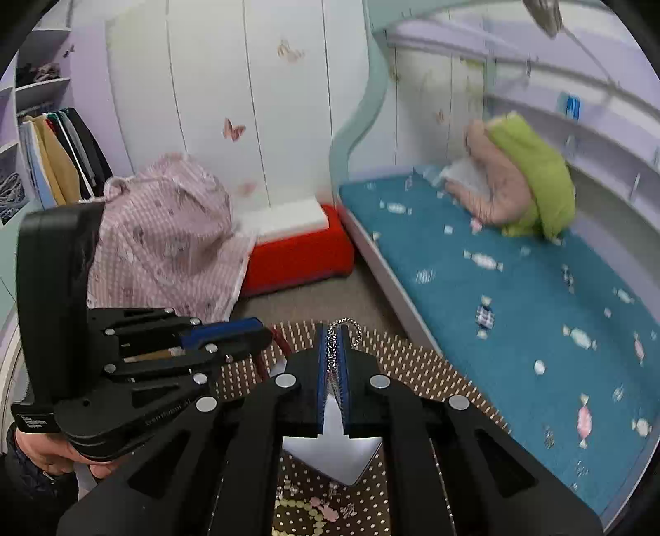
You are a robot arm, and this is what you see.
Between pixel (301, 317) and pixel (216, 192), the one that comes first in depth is pixel (216, 192).
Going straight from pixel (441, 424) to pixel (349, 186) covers 1.47 meters.
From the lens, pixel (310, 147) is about 1.30 meters away.
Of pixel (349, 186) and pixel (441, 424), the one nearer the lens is pixel (441, 424).
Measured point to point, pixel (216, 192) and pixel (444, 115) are 1.43 meters apart.
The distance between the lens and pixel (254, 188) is 1.36 meters.
